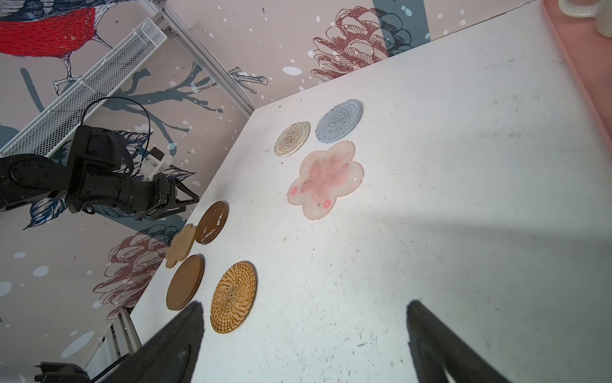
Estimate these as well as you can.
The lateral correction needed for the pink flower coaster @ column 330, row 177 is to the right.
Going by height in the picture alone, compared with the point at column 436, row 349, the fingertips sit higher.
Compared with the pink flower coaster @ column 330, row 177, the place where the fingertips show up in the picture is lower.
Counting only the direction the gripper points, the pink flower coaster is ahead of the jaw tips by 286 mm.
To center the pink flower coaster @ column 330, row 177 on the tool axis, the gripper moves 49 mm right and 68 mm down.
